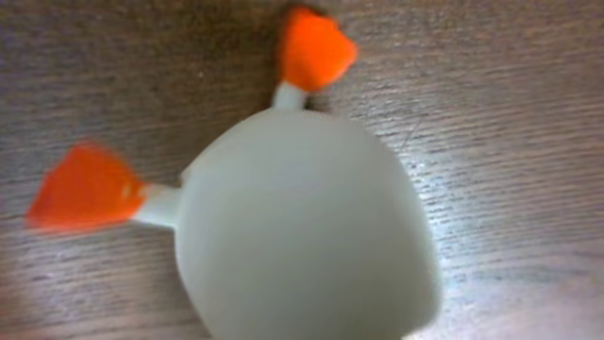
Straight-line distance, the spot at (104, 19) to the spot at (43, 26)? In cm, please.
1.3 cm

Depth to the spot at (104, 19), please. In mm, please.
67 mm

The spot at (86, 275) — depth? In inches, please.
3.7 in

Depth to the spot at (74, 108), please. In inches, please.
2.9 in

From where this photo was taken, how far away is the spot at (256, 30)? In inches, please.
2.9 in

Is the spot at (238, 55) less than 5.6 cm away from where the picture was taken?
No

